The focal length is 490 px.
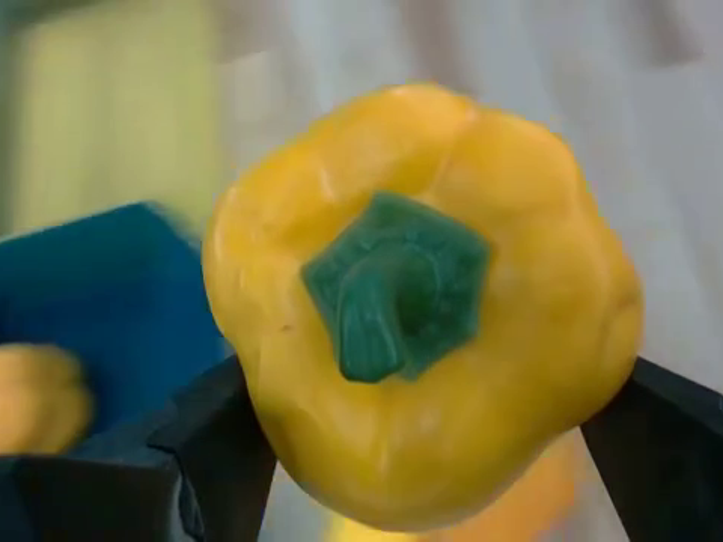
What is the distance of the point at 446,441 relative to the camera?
0.066 m

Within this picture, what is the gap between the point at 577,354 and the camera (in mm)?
67

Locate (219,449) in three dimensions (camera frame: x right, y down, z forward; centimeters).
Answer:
(-2.0, 2.6, 7.1)

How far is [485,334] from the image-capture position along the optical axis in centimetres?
6.8

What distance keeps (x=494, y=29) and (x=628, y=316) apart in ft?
0.983

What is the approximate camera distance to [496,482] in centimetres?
7.0

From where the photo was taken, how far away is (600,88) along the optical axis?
0.286 meters

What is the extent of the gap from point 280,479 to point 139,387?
109 millimetres

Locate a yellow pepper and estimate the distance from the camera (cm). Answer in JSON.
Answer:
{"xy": [424, 366], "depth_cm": 6.7}

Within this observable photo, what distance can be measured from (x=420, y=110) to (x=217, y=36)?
35.1 centimetres

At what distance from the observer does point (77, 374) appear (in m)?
0.294

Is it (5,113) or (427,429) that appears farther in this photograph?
(5,113)

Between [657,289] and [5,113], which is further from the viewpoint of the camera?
[5,113]

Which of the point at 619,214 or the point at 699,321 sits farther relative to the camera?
the point at 619,214

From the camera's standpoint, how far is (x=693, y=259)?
0.247m

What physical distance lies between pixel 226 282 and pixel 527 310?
46 mm

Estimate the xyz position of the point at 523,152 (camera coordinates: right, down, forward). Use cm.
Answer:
(2.5, -1.8, 7.4)

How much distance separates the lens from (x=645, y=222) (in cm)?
25.9
